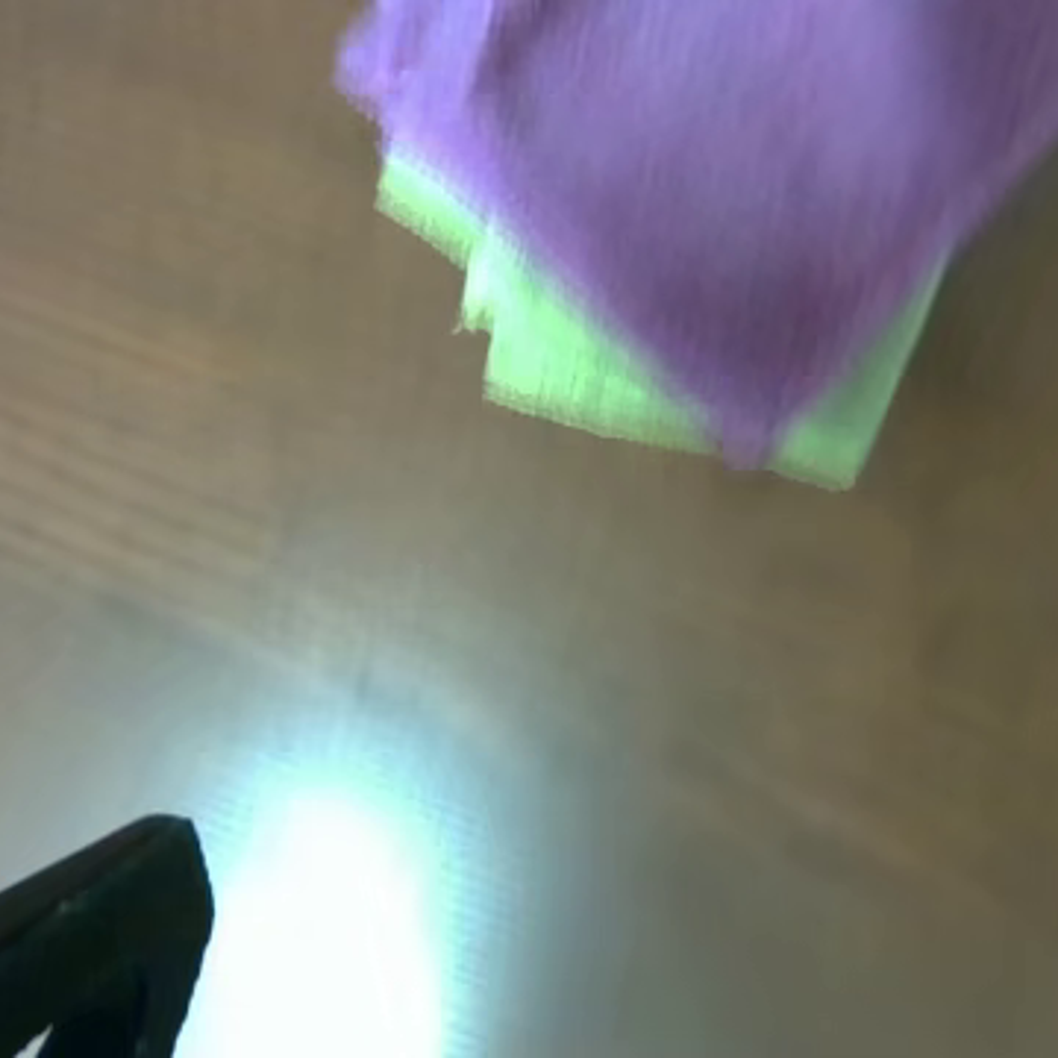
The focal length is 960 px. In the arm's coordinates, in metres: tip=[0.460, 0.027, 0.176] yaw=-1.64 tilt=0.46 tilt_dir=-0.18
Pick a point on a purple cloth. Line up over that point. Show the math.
Purple cloth: at (736, 157)
Spot straight below the gripper: (596, 650)
Error right in the picture ≈ 0.027 m
Error up in the picture ≈ 0.114 m
Picture right, in the arm's axes = (cos(yaw), sin(yaw)) = (cos(-1.64), sin(-1.64)) = (-0.069, -0.998)
Picture up, in the arm's axes = (-sin(yaw), cos(yaw)) = (0.998, -0.069)
Move = error right × picture right + error up × picture up = 0.027 × (-0.069, -0.998) + 0.114 × (0.998, -0.069) = (0.112, -0.035) m
New position = tip + move = (0.460, 0.027) + (0.112, -0.035) = (0.572, -0.008) m
Length of the move = √(0.112² + (-0.035)²) = 0.117 m
Lined up before the move (within 0.02 m)? 0.117 ≥ 0.02, so no
